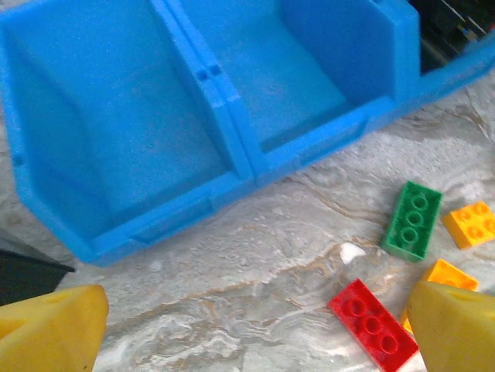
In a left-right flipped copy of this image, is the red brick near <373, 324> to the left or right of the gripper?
left
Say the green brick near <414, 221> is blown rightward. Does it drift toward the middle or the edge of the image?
the edge
